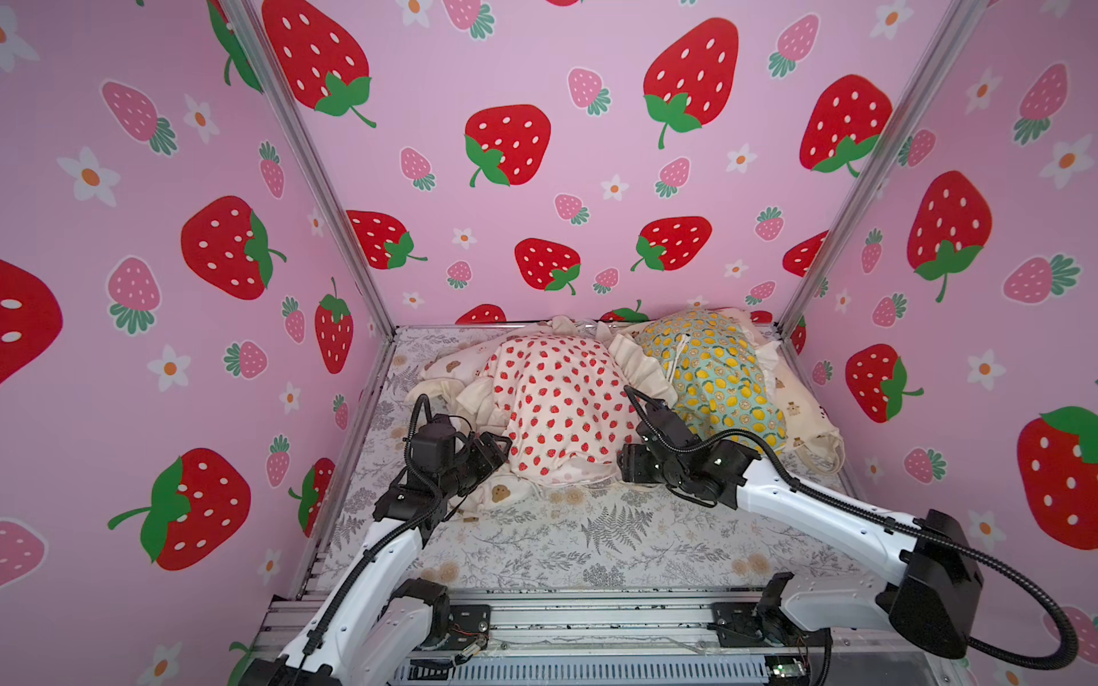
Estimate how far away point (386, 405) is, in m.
1.07
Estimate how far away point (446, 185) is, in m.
0.96
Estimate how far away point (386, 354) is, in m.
1.24
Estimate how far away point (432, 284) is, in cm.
117.1
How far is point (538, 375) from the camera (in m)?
0.87
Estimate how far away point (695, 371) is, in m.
0.85
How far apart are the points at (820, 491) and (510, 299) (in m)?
0.92
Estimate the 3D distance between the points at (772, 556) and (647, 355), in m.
0.48
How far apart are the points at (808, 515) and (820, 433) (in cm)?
55.3
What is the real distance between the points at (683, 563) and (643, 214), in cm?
78.8
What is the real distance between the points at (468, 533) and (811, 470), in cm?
77.5
